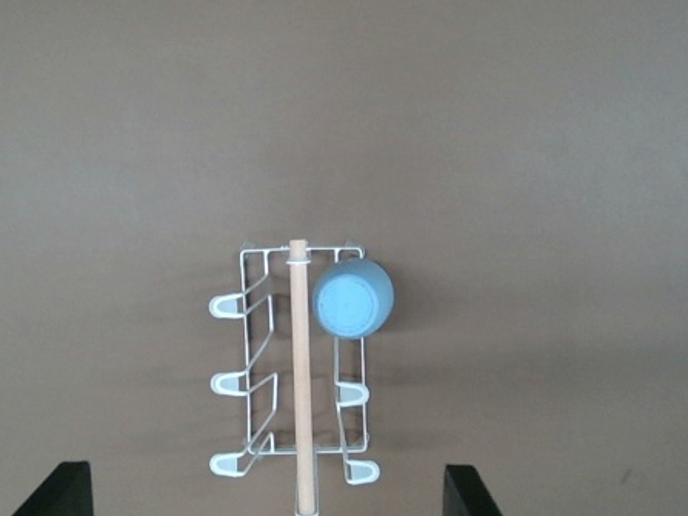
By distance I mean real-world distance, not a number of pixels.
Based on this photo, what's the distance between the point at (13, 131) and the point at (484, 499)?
The straight-line distance between the point at (13, 131) and the point at (484, 499) is 66.8 centimetres.
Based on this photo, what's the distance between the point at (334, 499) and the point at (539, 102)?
The straight-line distance between the point at (334, 499) and the point at (539, 102) is 49.5 centimetres.
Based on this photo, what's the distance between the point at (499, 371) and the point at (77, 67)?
The straight-line distance between the point at (499, 371) and the point at (77, 67) is 57.3 centimetres.
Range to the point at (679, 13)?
The point at (679, 13) appears at a camera distance of 66.2 centimetres.
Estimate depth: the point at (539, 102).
From where the picture was taken, the point at (539, 102) is about 66.0 centimetres away.
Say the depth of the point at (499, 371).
The z-distance from the camera to the point at (499, 371) is 67.3 centimetres.
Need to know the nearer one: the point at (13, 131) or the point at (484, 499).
Out of the point at (13, 131) and the point at (484, 499), closest to the camera is the point at (484, 499).
